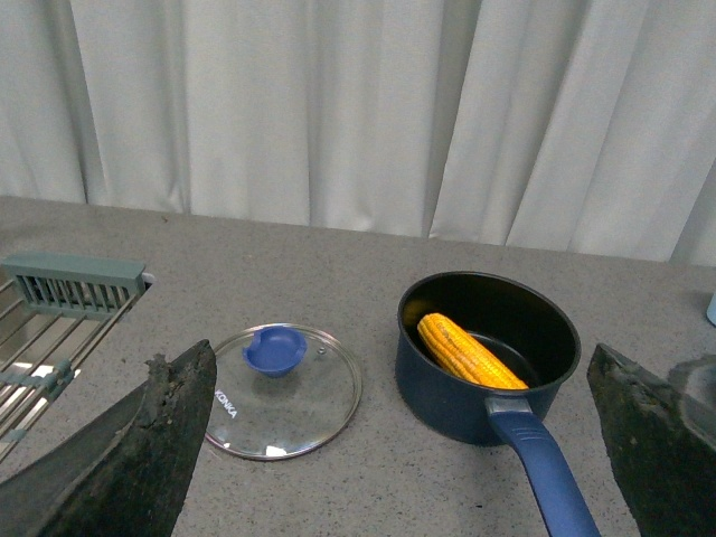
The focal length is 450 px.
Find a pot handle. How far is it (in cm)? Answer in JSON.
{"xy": [563, 508], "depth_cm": 25.6}
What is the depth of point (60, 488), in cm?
5.9
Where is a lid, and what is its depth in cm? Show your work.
Position in the image: (266, 416)
Edge pixels: (278, 459), (293, 325)
Size in the image = sqrt((293 - 278)**2 + (459 - 325)**2) = 135 px
Real size ~ 12.3 cm
Distance from the camera = focal length * real size / size in the image = 450 * 12.3 / 135 = 41.0 cm
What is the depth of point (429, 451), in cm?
39.7
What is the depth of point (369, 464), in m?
0.382
